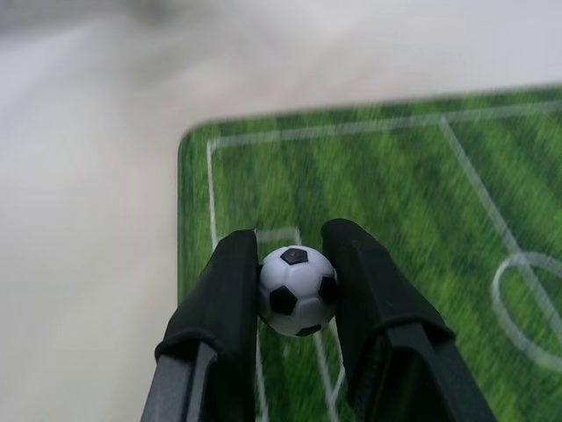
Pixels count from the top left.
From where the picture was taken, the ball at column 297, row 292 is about 7.9 cm away.
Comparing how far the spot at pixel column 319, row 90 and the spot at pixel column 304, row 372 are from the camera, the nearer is the spot at pixel column 304, row 372.
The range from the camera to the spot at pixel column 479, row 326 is 11.3 cm.
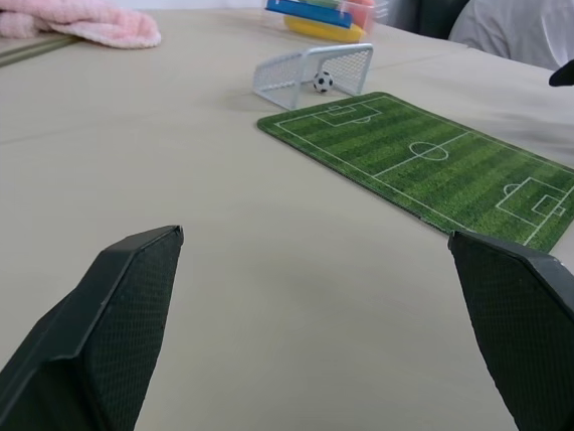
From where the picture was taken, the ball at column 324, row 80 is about 42.9 cm away.
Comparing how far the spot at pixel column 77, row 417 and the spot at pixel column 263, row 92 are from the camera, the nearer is the spot at pixel column 77, row 417.
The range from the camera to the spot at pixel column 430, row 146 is 34.5 cm.
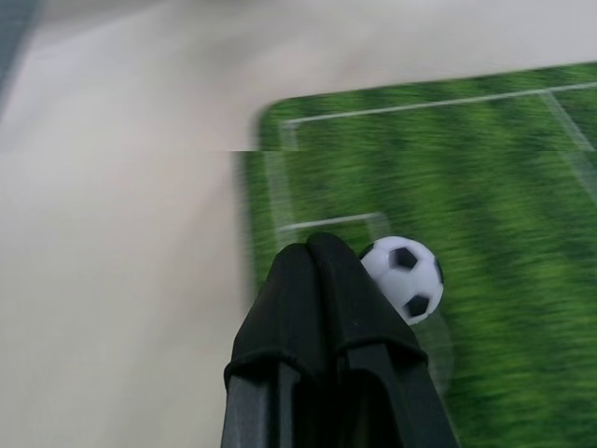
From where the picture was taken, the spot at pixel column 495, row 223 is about 12.3 cm away.
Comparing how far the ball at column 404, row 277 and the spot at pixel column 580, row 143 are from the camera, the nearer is the ball at column 404, row 277.
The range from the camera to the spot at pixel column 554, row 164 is 13.4 cm.
